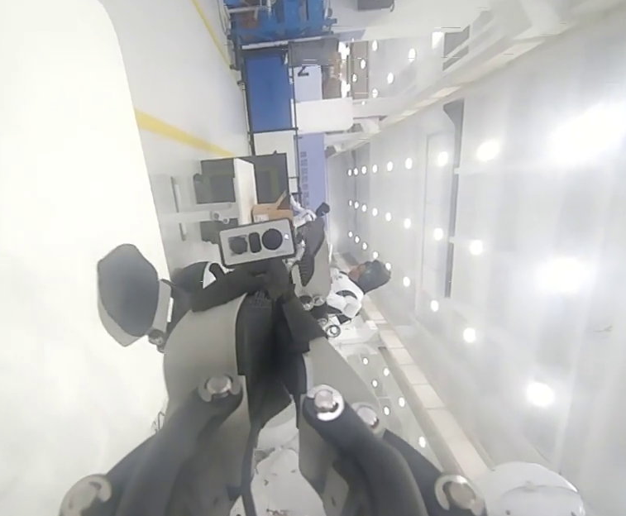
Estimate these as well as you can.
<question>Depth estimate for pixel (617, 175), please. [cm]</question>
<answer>Around 395.7 cm.</answer>
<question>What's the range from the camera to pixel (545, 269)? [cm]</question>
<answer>Depth: 459.8 cm.</answer>
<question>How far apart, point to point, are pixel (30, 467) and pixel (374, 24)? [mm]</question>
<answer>I get 6168 mm.</answer>
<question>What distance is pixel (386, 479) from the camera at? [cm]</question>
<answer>Around 6.8 cm.</answer>
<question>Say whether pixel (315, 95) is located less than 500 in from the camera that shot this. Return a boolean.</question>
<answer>true</answer>
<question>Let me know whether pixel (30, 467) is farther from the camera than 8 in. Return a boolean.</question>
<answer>true</answer>
